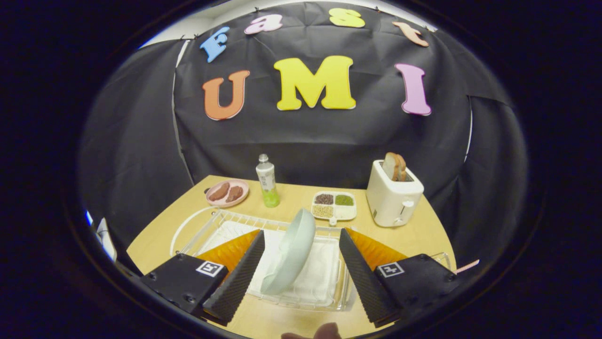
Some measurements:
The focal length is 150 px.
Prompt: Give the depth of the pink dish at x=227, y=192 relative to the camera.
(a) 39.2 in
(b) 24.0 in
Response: b

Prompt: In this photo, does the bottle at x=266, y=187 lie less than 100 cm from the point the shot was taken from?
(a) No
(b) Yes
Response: b

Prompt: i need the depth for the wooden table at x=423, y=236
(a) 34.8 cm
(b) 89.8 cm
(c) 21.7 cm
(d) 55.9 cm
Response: a

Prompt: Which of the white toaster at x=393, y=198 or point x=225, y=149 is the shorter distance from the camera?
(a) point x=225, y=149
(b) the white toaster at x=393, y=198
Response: b

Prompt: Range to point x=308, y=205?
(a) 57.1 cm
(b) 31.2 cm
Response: a

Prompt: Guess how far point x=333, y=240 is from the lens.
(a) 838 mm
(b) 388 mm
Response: b

